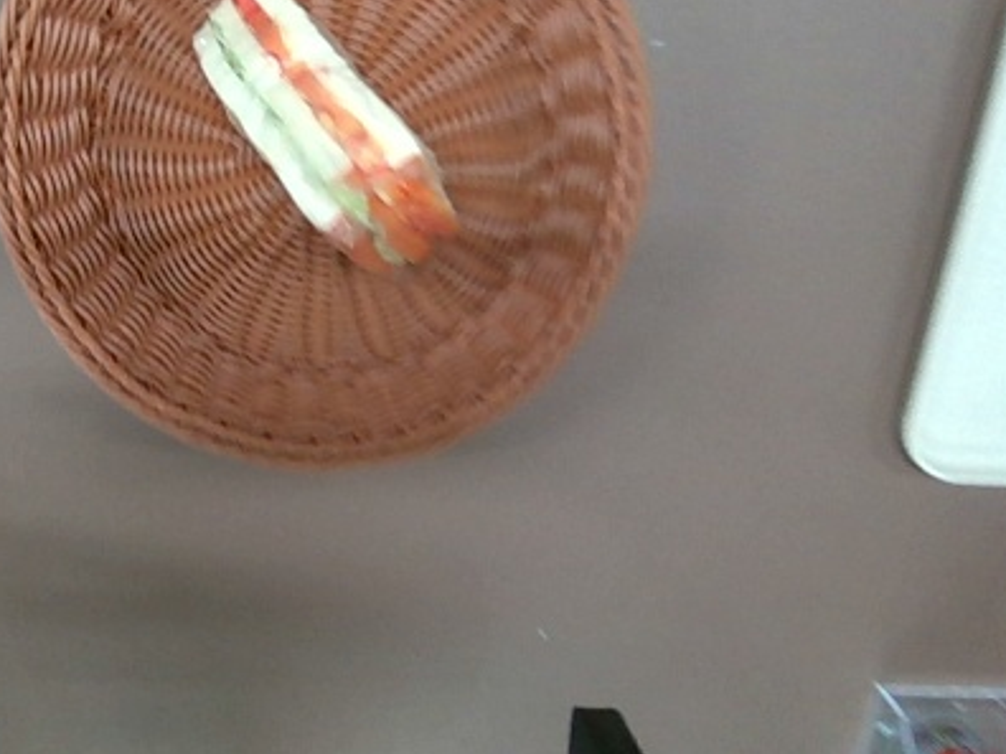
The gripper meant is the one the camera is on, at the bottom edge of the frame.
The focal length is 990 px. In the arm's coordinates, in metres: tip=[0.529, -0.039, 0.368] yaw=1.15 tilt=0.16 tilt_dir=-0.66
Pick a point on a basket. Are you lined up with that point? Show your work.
Basket: pixel (163, 255)
Spot straight below the gripper: (356, 291)
Gap right in the image ≈ -0.095 m
Gap up in the image ≈ 0.020 m
Image right, in the arm's axes = (cos(yaw), sin(yaw)) = (cos(1.15), sin(1.15)) = (0.408, 0.913)
Image up, in the arm's axes = (-sin(yaw), cos(yaw)) = (-0.913, 0.408)
Move = gap right · image right + gap up · image up = -0.095 · (0.408, 0.913) + 0.020 · (-0.913, 0.408) = (-0.057, -0.079) m
New position = tip + move = (0.529, -0.039) + (-0.057, -0.079) = (0.472, -0.118) m
Distance to move = √((-0.057)² + (-0.079)²) = 0.097 m
Lined up (within 0.02 m)? 0.097 ≥ 0.02, so no
